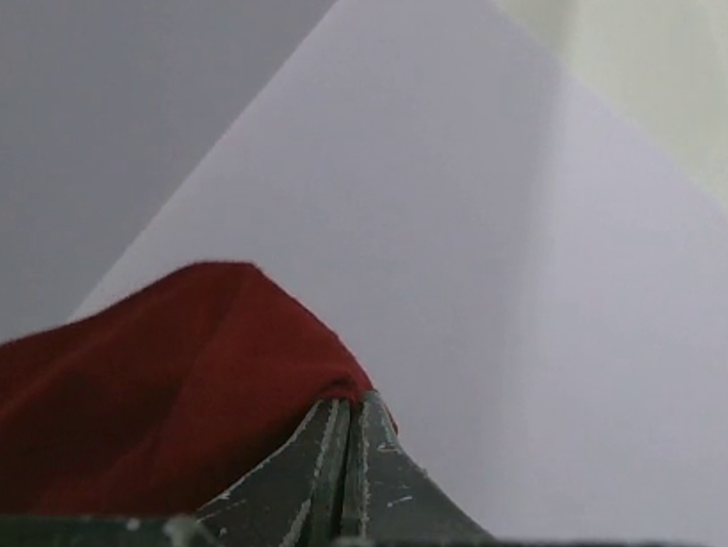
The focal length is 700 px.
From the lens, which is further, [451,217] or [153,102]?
[451,217]

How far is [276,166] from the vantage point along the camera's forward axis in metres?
0.825

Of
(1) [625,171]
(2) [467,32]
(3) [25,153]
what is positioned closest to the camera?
(3) [25,153]

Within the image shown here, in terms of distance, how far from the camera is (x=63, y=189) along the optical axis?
69.4 centimetres

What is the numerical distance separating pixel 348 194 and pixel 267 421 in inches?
25.98

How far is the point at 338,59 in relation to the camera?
0.817 m

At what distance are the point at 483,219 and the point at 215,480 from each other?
64.1 cm

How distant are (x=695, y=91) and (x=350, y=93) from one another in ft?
1.202

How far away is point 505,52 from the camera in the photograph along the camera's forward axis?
0.771 meters

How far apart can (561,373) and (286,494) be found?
2.246 ft

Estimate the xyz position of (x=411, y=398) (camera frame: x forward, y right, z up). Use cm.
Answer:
(76.5, 5.2, -13.9)

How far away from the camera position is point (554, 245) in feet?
2.433

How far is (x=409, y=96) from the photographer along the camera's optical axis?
794 mm

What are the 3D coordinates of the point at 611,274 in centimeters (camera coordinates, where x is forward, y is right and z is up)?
(72.5, 26.1, -0.1)

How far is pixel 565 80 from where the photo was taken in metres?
0.752

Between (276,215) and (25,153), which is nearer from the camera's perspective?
(25,153)

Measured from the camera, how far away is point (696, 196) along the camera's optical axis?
0.710 meters

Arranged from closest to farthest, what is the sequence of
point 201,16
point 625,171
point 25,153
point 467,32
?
point 25,153, point 201,16, point 625,171, point 467,32

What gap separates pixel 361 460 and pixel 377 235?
0.692 meters

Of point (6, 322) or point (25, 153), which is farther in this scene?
point (6, 322)

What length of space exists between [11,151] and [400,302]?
0.406m

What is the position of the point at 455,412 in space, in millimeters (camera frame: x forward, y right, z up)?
(752, 100, -153)

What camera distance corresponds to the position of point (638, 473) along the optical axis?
2.304 ft
